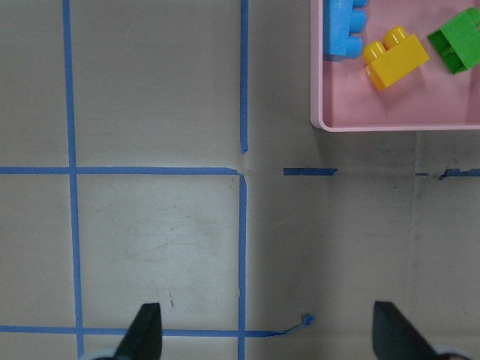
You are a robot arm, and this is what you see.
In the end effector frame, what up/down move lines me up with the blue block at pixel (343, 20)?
Around 223 mm up, I think.

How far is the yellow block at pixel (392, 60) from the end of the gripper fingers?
About 382 mm from the yellow block at pixel (392, 60).

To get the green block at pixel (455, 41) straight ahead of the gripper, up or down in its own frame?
For pointing at the green block at pixel (455, 41), the required vertical shift in the gripper's own frame is up.

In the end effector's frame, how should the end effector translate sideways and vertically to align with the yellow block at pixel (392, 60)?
The alignment correction needed for the yellow block at pixel (392, 60) in the end effector's frame is 172 mm right and 176 mm up.

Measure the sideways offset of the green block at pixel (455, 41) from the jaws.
Estimate: 247 mm right.

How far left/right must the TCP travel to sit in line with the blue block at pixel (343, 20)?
Close to 110 mm right.

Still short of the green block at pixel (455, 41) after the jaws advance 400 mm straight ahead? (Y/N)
N

